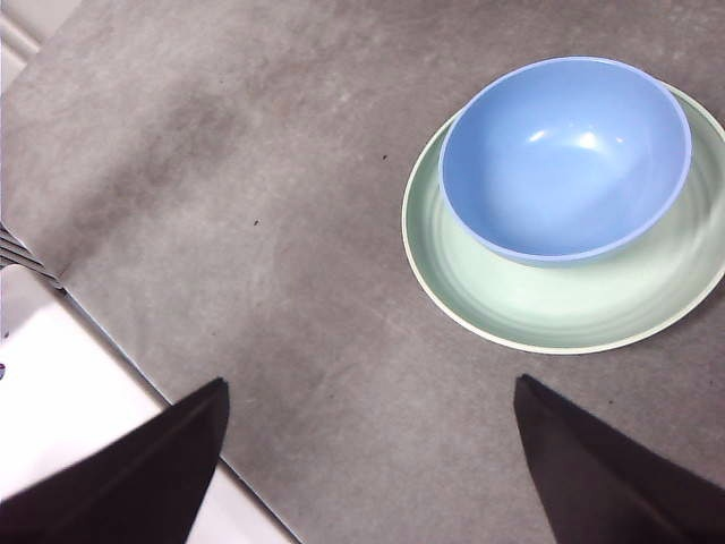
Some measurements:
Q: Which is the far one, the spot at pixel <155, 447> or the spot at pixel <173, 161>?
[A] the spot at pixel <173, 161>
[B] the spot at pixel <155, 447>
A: A
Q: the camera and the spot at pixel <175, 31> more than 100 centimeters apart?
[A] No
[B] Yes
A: A
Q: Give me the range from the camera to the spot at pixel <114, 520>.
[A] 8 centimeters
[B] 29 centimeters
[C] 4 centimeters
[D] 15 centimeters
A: A
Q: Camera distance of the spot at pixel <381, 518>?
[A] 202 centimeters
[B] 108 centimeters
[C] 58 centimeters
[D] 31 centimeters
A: D
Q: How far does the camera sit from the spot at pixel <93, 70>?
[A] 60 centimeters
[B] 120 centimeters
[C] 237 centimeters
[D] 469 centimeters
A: A
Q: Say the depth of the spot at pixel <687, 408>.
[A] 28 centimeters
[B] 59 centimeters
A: A
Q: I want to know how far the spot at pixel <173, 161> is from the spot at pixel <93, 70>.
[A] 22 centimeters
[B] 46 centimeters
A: A
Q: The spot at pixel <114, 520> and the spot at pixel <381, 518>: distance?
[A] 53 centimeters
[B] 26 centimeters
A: B
